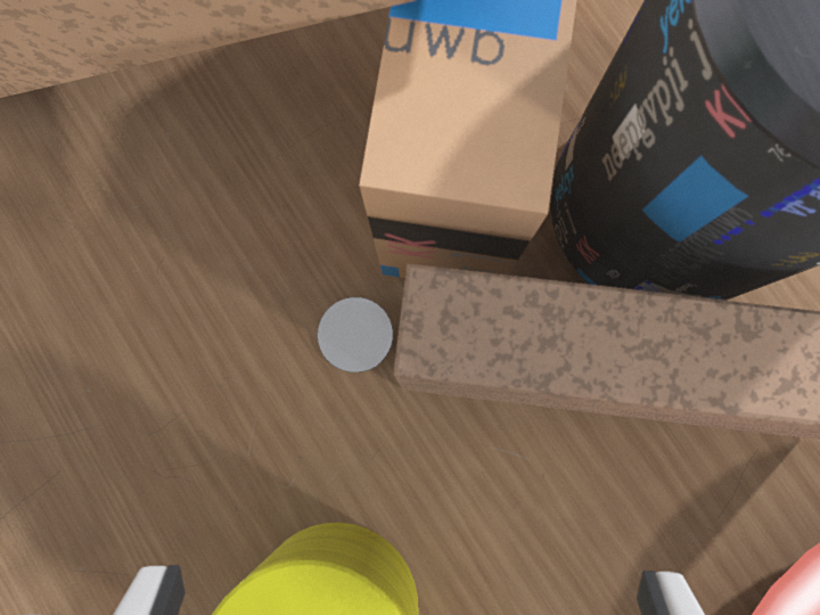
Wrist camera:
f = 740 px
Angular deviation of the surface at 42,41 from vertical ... 0°
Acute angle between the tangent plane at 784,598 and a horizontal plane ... 17°
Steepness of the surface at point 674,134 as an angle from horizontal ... 90°
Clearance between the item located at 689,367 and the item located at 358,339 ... 0.5 cm
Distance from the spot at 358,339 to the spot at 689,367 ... 10.5 cm
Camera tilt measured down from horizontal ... 82°
